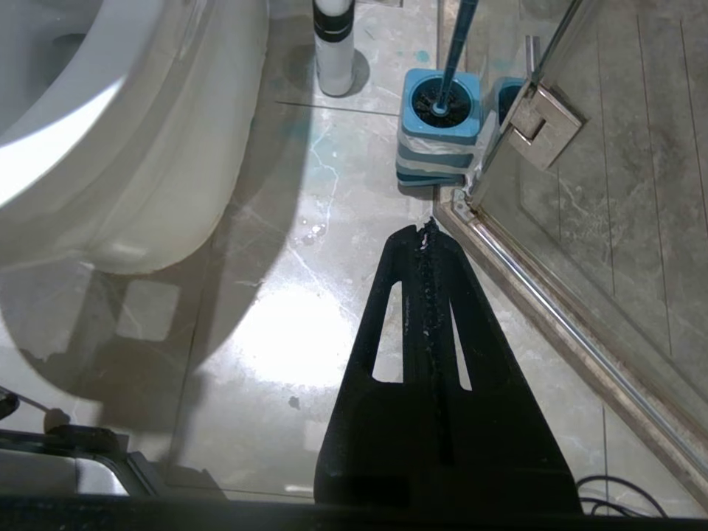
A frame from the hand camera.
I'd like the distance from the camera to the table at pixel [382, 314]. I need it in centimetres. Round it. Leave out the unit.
no table in this image
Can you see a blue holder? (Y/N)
Y
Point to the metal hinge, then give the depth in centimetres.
[542, 122], 49 cm
